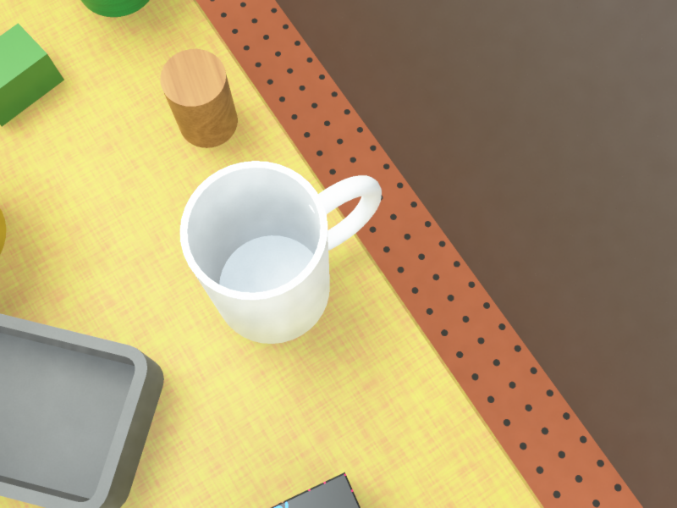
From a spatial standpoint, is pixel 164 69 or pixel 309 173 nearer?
pixel 164 69

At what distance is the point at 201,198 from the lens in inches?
13.25

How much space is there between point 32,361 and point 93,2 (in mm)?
222

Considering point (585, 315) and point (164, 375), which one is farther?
point (585, 315)

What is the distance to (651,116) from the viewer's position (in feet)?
1.846

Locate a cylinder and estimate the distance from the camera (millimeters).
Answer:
(200,97), 401 millimeters

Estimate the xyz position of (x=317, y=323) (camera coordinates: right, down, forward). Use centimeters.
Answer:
(-1.2, 3.9, 41.3)

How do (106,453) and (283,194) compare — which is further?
(106,453)

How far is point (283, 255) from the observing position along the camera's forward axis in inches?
16.59

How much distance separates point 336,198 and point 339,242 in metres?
0.060

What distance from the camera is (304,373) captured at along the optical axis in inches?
15.93

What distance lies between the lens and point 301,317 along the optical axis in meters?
0.375

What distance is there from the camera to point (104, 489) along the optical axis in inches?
13.79

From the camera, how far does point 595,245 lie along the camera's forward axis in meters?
0.747

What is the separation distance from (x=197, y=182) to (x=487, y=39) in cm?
39.5

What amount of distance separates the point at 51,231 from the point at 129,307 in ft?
0.221

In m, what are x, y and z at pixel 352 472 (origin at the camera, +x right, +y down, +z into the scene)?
(0.007, 0.115, 0.389)

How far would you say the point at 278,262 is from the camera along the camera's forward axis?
420 mm
